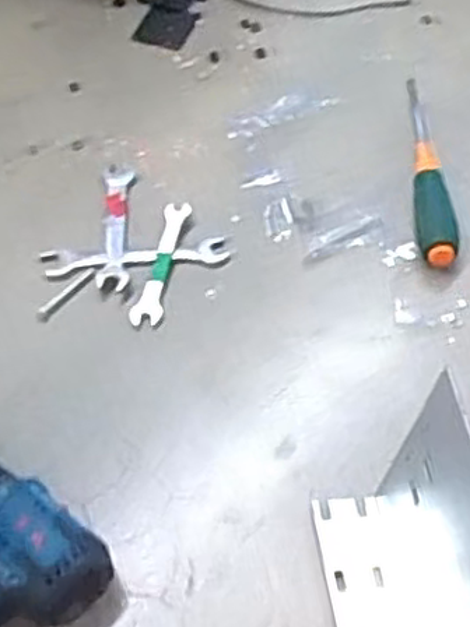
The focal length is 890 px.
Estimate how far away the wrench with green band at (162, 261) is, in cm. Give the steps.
Edges: (183, 203), (141, 327)
Actual size across the line of sight ≈ 10.4 cm
Size in pixels = √((183 − 141)² + (327 − 203)²) = 131 px
Distance = focal length × actual size / size in pixels = 890 × 10.4 / 131 = 70.7 cm
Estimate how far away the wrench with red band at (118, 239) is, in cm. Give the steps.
Edges: (119, 168), (111, 293)
Actual size across the line of sight ≈ 10.2 cm
Size in pixels = √((119 − 111)² + (293 − 168)²) = 125 px
Distance = focal length × actual size / size in pixels = 890 × 10.2 / 125 = 72.6 cm
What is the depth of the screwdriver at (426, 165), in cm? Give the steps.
Edges: (415, 80), (442, 271)
Actual size across the line of sight ≈ 16.0 cm
Size in pixels = √((442 − 415)² + (271 − 80)²) = 193 px
Distance = focal length × actual size / size in pixels = 890 × 16.0 / 193 = 73.8 cm
